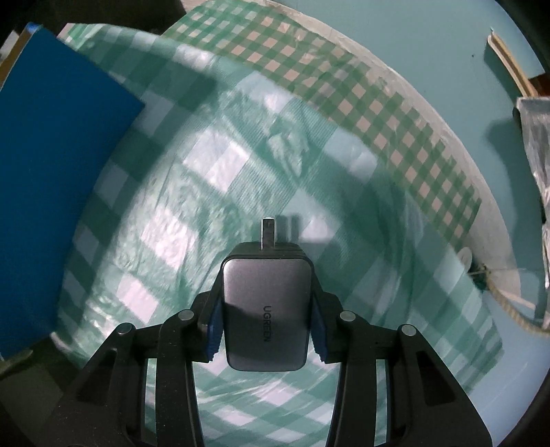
camera depth of pixel (x=299, y=385): 130 millimeters
estimated depth of pixel (x=142, y=78): 117 millimeters
point-to-point distance pixel (x=103, y=306)–pixel (x=299, y=385): 175 millimeters
pixel (x=283, y=152) depth: 118 millimeters
viewer distance to pixel (x=288, y=62): 427 millimeters
measured depth of pixel (x=103, y=306): 131 millimeters
distance pixel (x=295, y=396) to pixel (x=129, y=255): 172 millimeters
